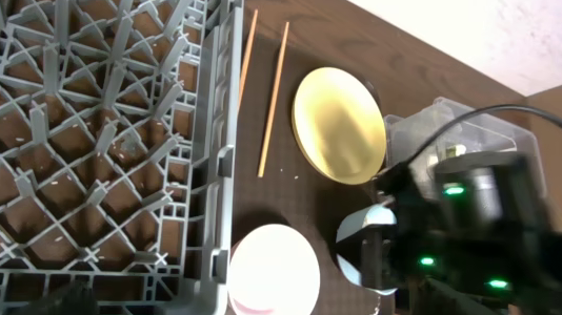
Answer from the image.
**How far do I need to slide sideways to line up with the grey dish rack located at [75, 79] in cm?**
left by 18 cm

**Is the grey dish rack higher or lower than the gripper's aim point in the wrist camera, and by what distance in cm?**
up by 1 cm

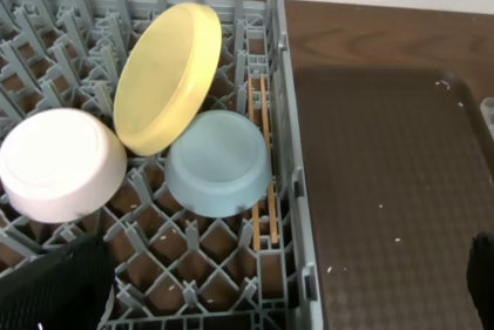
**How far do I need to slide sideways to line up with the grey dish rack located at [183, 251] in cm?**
left by 11 cm

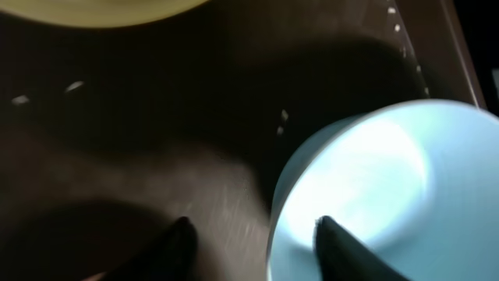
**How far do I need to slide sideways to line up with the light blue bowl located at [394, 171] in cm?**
right by 8 cm

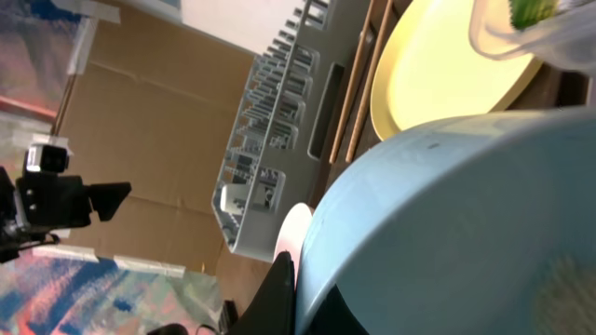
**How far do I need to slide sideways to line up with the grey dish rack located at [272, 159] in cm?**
left by 4 cm

